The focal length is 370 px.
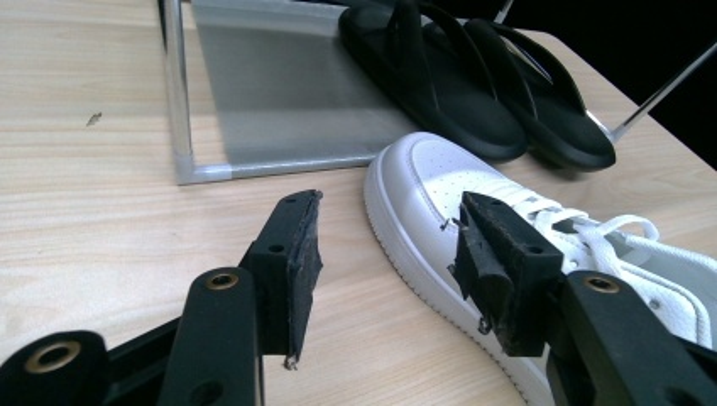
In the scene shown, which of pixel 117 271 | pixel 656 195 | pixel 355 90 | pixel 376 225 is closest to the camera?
pixel 117 271

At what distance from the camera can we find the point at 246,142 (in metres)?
0.279

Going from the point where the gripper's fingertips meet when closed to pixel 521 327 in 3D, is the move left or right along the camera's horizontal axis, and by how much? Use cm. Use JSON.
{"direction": "right", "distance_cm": 2.4}

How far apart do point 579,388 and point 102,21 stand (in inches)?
16.92

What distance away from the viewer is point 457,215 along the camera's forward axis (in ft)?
0.704

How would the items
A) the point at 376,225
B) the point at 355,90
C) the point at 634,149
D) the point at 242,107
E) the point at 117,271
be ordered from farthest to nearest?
1. the point at 634,149
2. the point at 355,90
3. the point at 242,107
4. the point at 376,225
5. the point at 117,271

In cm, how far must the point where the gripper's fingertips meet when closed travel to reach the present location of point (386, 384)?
13.1

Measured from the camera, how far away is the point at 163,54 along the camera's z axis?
0.326 m

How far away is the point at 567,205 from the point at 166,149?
1.151 ft

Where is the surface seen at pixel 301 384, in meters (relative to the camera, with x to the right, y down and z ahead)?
(-0.029, 0.094, 0.188)

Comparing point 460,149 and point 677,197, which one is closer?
point 460,149

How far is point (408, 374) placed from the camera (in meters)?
0.206

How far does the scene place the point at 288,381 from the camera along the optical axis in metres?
0.188

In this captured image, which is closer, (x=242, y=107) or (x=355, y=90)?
(x=242, y=107)

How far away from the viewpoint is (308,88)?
1.135 ft

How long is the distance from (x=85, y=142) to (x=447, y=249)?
247 mm

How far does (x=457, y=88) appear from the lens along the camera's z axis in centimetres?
36.3

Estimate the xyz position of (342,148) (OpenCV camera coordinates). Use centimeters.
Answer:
(-1.3, -4.6, 30.3)

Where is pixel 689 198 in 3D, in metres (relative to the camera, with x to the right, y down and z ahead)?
(0.384, -0.005, 0.423)

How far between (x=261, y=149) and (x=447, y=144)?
0.452ft

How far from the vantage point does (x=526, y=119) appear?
358 millimetres

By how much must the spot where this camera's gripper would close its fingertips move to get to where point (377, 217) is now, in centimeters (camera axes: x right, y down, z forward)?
(0.3, 0.7, 13.3)

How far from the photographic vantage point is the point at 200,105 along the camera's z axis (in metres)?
0.293

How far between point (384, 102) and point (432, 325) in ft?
0.731

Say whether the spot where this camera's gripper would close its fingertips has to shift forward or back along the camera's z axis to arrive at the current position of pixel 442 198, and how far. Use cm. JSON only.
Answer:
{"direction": "forward", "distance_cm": 10.9}

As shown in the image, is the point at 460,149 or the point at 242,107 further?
the point at 242,107

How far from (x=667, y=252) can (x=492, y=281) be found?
6.00 inches
